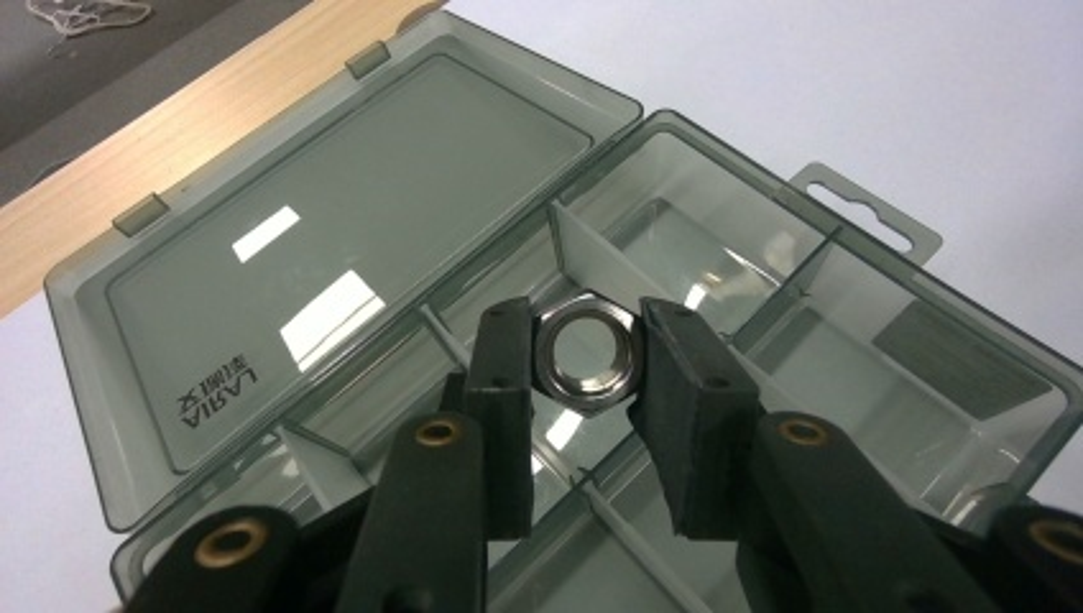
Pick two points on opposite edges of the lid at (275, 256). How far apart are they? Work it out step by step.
Physical span: about 20.1 cm
Endpoints: (80, 412), (532, 54)
Span in the image = sqrt((532 - 80)^2 + (412 - 54)^2) = 577 px
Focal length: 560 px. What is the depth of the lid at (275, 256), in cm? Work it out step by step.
Distance = focal length * physical span / span in the image = 560 * 20.1 / 577 = 19.5 cm
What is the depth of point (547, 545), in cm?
15.7
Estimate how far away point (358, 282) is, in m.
0.204
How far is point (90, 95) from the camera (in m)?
1.363
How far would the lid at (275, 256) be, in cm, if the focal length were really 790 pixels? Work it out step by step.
Distance = focal length * physical span / span in the image = 790 * 20.1 / 577 = 27.5 cm
